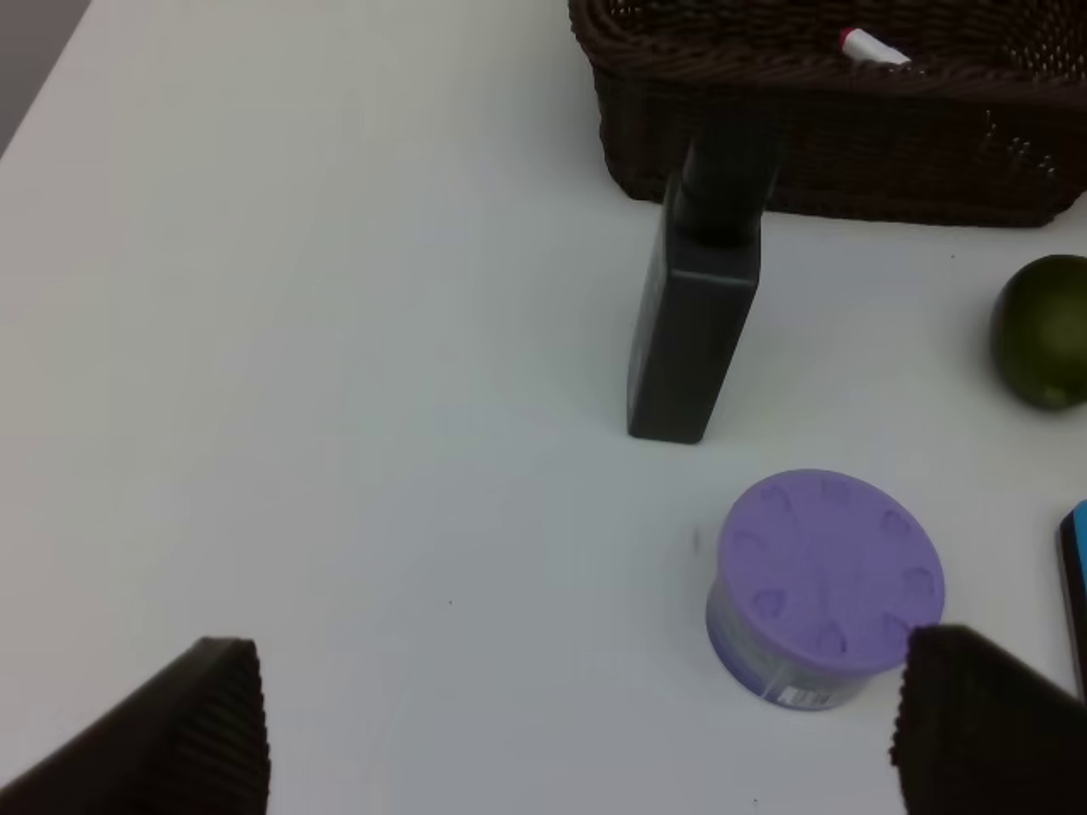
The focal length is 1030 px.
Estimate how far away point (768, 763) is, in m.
0.36
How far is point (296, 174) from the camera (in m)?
0.53
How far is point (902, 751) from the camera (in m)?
0.12
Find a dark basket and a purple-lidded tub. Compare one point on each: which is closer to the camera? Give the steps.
Dark basket: pixel (968, 134), depth ~ 46.9 cm
Purple-lidded tub: pixel (827, 569), depth ~ 35.0 cm
Compare the depths: 35.0 < 46.9
Answer: purple-lidded tub
